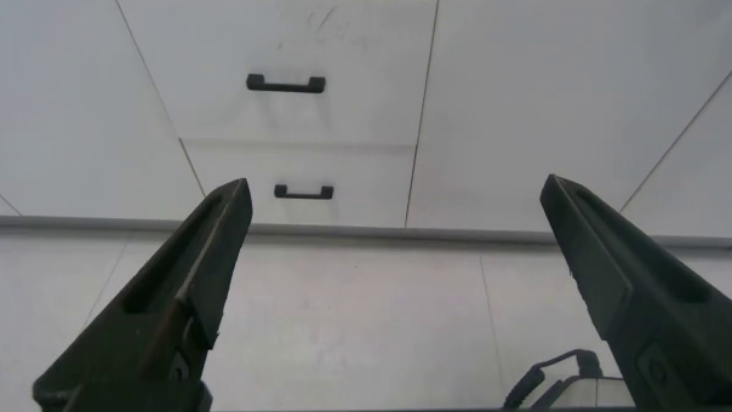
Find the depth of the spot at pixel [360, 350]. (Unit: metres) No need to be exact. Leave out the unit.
0.71
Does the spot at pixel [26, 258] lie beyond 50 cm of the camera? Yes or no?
Yes
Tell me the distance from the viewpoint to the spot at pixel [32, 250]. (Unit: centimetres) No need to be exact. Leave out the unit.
81
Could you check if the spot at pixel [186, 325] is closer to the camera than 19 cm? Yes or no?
Yes
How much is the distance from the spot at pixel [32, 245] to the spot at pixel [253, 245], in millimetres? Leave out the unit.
455
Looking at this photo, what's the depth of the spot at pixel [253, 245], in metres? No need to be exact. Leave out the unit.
0.84
